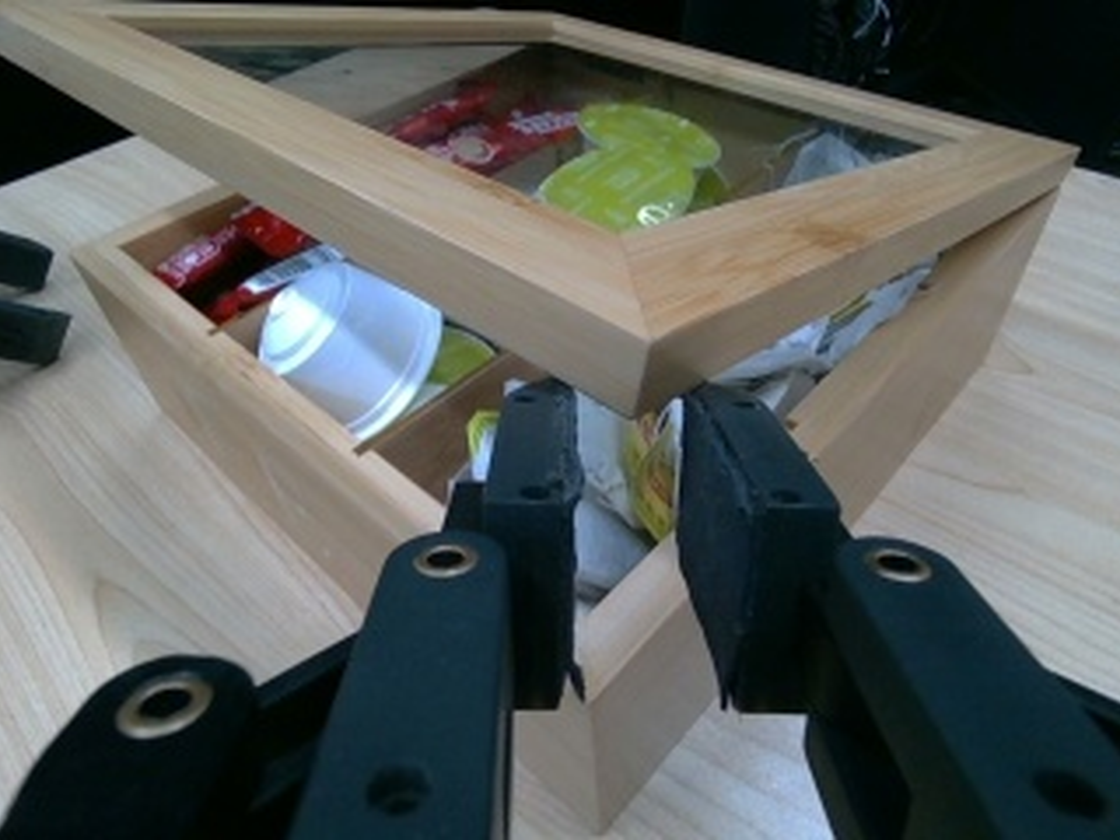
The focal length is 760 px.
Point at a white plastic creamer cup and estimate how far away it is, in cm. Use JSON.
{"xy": [348, 341], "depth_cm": 19.3}
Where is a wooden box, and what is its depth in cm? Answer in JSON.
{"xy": [624, 309], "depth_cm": 9.1}
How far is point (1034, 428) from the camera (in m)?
0.268
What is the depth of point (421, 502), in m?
0.163
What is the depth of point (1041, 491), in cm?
24.8
